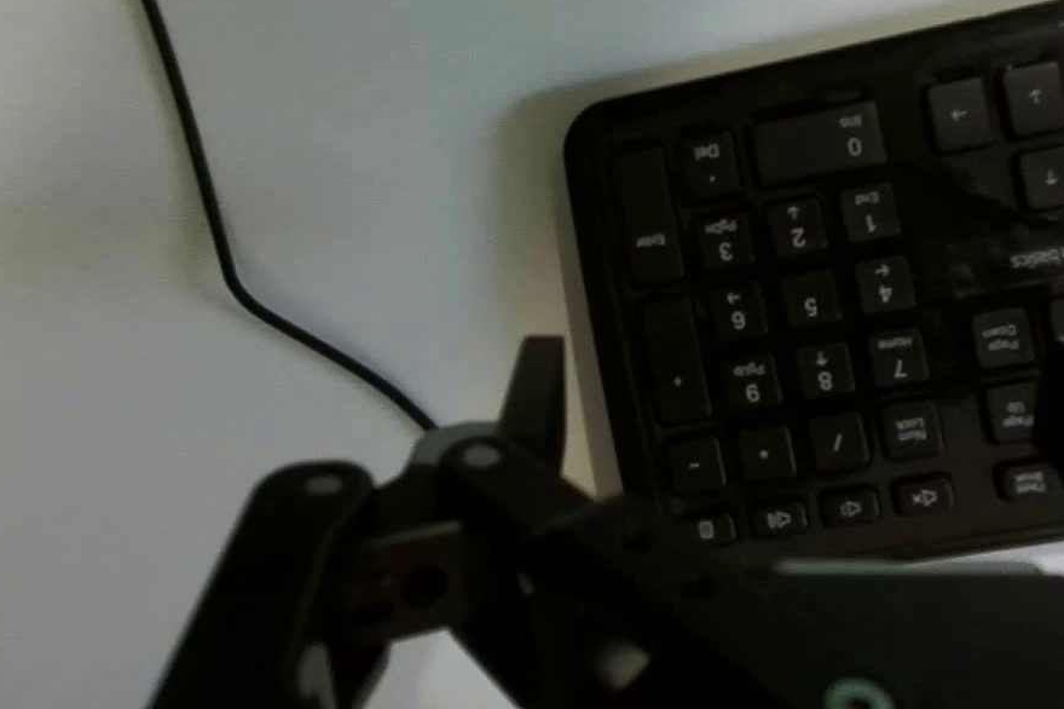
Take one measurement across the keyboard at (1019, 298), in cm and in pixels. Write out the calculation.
Physical span ≈ 13.5 cm
Edge pixels: (975, 18), (1058, 536)
Span in the image = √((1058 - 975)² + (536 - 18)²) = 525 px
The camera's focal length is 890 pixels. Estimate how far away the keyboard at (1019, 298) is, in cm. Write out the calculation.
Depth = focal length × physical span / span in the image = 890 × 13.5 / 525 = 22.9 cm
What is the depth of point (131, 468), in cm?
28.0
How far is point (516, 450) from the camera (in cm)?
11.8
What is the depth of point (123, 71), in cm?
26.8
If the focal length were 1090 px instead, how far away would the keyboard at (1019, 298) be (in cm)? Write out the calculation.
Depth = focal length × physical span / span in the image = 1090 × 13.5 / 525 = 28.0 cm
